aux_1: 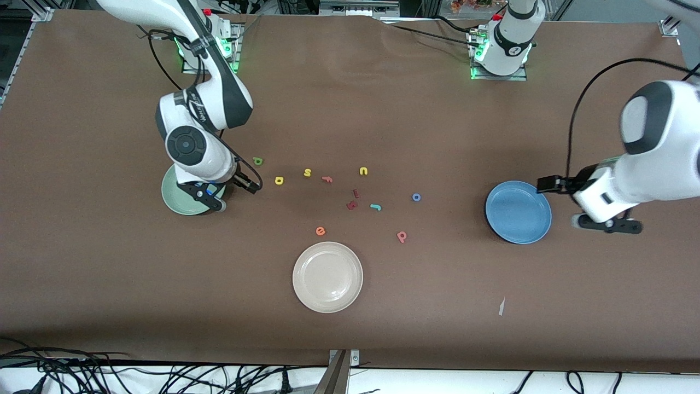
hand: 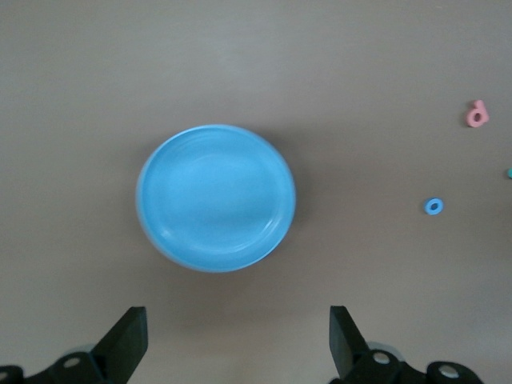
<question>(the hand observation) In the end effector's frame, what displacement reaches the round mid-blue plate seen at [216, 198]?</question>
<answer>4.6 centimetres to the left, 3.7 centimetres up and 25.3 centimetres forward.</answer>
